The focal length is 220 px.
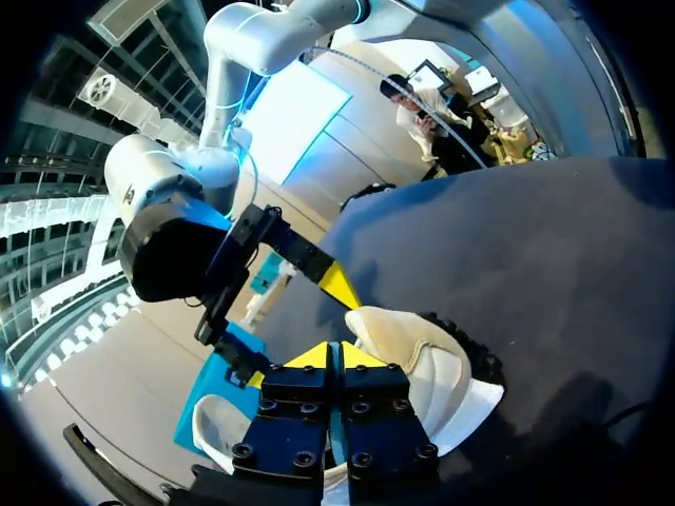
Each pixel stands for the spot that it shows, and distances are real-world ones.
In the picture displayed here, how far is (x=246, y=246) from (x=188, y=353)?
2.591 m

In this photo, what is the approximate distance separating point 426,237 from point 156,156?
38.2cm

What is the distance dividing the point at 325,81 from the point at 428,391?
188.9 cm

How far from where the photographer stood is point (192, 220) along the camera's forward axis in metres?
0.119

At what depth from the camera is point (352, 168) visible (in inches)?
80.10

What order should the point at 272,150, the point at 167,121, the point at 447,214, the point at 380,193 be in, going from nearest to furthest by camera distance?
1. the point at 447,214
2. the point at 380,193
3. the point at 272,150
4. the point at 167,121

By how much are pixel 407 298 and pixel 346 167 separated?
1987 mm

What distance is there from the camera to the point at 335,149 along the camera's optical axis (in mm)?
1945

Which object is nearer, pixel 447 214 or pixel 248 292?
pixel 447 214

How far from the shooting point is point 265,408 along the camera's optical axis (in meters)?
0.062

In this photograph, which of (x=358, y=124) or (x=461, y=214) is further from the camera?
(x=358, y=124)

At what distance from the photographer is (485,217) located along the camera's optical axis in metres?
0.235

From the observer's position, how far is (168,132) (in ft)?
11.185

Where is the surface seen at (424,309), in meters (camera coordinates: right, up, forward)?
(0.103, -0.060, 0.241)

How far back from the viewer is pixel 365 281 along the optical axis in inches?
16.02

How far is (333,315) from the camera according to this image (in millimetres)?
425

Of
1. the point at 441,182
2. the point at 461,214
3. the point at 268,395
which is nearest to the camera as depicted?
the point at 268,395

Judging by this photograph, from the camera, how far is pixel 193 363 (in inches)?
74.23

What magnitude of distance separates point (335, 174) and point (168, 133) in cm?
454.4

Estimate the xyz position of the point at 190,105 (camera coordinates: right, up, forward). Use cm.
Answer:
(-356.2, 372.6, 361.9)

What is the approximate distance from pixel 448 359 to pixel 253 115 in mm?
2085

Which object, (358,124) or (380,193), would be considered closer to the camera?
(380,193)

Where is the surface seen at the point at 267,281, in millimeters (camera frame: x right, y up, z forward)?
(-626, -219, 1968)
